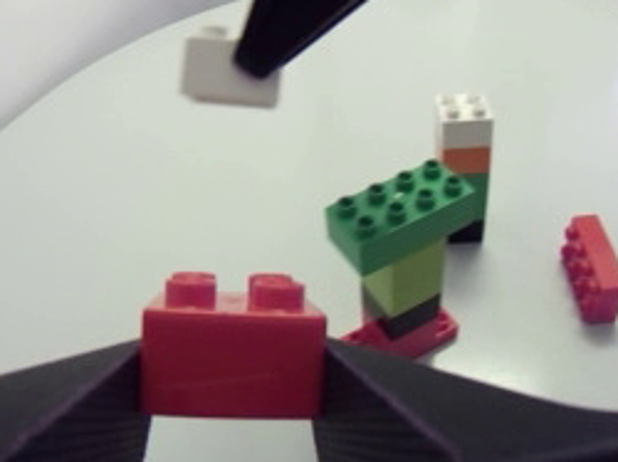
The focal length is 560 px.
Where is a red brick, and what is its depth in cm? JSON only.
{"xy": [236, 334], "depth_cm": 9.4}
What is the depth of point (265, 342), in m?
0.094
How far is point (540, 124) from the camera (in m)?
0.436
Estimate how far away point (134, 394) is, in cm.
8.9
